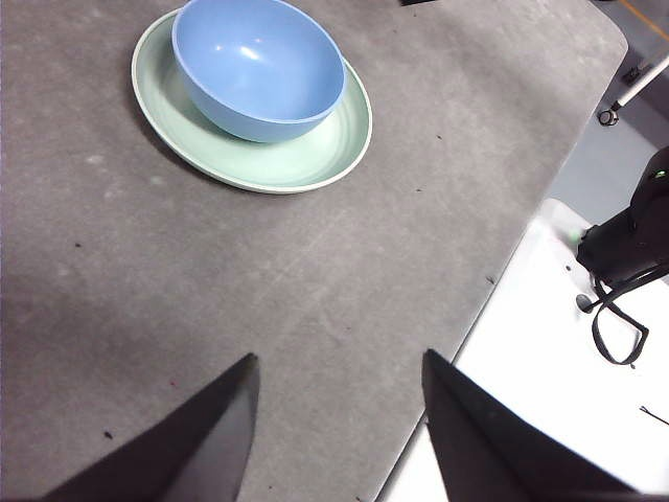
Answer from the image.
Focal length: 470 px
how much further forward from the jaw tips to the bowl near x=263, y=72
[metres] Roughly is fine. Approximately 0.35 m
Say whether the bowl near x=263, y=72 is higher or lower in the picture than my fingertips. Higher
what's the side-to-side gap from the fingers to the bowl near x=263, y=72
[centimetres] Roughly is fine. Left by 7 cm
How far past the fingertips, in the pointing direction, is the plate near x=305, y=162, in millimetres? Approximately 307 mm
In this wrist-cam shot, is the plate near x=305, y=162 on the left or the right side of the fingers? Left
